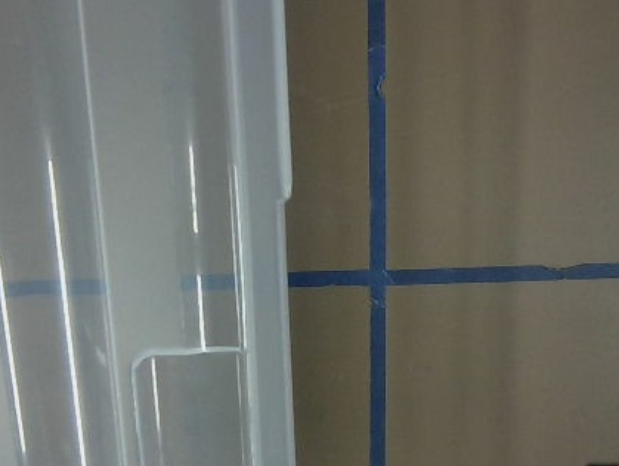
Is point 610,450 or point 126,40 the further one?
point 610,450

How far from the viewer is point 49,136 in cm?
39.3

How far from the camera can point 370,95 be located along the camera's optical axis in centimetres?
39.4

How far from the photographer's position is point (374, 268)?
1.365 feet

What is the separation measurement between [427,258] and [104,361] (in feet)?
0.682

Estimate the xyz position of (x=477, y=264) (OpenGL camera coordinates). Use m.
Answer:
(0.103, -0.019, -0.417)

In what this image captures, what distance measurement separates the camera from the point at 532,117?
399 mm

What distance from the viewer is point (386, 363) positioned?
0.430 m

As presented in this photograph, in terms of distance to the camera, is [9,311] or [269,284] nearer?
[269,284]

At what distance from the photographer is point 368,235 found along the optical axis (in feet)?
1.351

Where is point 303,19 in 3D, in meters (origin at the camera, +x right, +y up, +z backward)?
(-0.003, 0.119, -0.384)

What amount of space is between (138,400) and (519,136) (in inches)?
11.09

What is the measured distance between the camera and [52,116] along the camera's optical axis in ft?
1.282

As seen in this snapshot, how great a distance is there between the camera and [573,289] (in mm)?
423

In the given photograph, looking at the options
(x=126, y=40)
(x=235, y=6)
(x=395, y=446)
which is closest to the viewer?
(x=235, y=6)

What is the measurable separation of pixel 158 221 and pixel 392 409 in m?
0.187

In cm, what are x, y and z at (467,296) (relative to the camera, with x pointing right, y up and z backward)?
(9.7, -3.9, -42.2)

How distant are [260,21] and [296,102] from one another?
0.621ft

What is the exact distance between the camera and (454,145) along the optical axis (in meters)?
0.401

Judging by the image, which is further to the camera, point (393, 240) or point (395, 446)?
point (395, 446)

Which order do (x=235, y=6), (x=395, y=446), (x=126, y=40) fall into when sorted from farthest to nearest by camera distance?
1. (x=395, y=446)
2. (x=126, y=40)
3. (x=235, y=6)

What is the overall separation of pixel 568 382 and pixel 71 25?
367 millimetres
